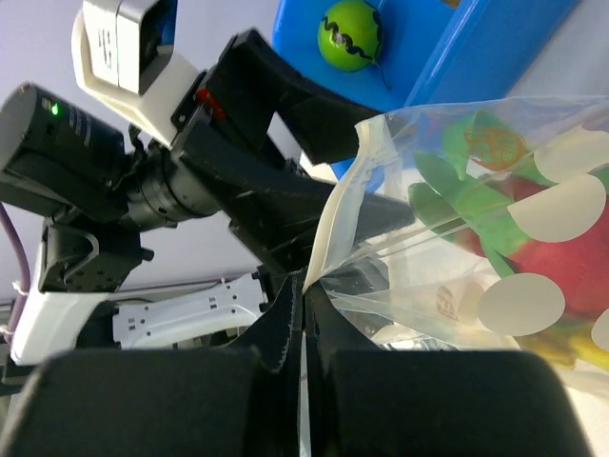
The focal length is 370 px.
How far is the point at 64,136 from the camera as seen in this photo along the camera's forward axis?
0.202 meters

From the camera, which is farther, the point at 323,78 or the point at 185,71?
the point at 323,78

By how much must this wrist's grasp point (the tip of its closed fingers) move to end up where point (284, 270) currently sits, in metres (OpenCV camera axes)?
(-0.012, 0.003, 0.069)

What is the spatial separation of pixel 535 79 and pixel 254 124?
24.8 centimetres

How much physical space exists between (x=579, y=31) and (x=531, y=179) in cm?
18.6

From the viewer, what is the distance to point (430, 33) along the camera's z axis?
408 millimetres

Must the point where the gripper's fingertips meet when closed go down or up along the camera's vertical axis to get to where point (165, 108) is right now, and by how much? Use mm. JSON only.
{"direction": "up", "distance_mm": 84}

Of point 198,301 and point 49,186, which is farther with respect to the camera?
point 198,301

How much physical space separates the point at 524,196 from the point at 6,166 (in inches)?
10.42

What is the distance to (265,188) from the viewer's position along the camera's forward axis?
7.12 inches

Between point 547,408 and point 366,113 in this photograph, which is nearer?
point 547,408

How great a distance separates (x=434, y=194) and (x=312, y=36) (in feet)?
1.295

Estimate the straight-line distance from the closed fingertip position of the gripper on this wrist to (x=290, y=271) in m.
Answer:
0.072

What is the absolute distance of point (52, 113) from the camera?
0.647 feet

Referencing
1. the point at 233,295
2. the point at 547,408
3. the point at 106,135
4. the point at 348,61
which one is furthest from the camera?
the point at 233,295

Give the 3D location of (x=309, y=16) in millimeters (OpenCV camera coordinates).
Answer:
(2, -279, 478)

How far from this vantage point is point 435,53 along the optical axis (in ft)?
0.823

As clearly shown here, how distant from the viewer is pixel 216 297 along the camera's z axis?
498 millimetres

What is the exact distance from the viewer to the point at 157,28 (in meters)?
0.174

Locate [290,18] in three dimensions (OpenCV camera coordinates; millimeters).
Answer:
(-23, -275, 475)

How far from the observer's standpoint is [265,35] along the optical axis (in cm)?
61.2

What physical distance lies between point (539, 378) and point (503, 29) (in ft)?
0.968

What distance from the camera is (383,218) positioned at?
0.580ft

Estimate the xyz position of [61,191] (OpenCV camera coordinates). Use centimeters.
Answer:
(-14.4, -2.4, 21.4)

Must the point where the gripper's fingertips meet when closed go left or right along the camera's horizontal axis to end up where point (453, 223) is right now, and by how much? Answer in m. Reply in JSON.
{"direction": "right", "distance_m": 0.075}

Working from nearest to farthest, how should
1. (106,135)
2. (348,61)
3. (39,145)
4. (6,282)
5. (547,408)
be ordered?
(547,408) → (39,145) → (106,135) → (348,61) → (6,282)
